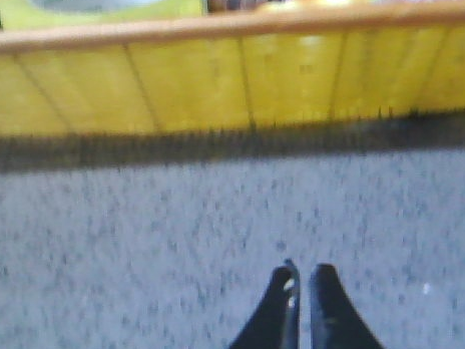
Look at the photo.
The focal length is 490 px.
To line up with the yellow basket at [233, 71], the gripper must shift left.
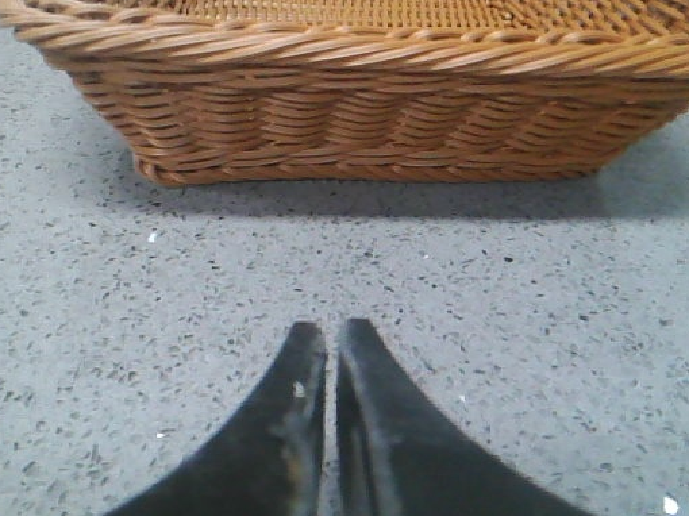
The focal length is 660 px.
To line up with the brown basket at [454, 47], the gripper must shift right.
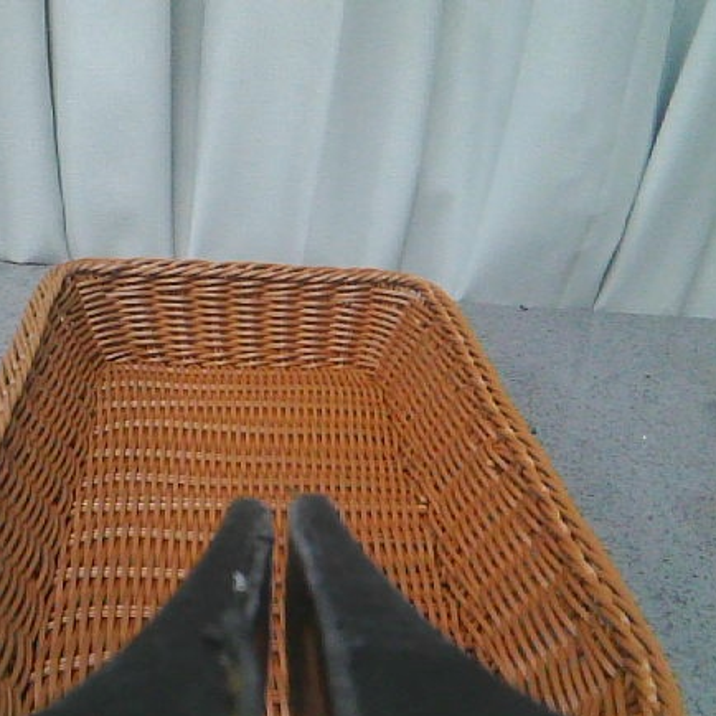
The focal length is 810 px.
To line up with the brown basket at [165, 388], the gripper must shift left.
